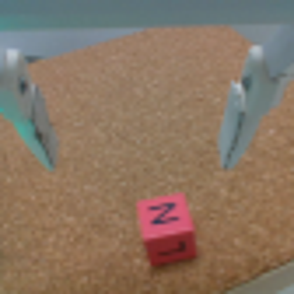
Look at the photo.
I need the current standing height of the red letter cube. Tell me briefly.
I'd say 35 mm.
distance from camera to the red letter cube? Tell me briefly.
The red letter cube sits about 252 mm away.
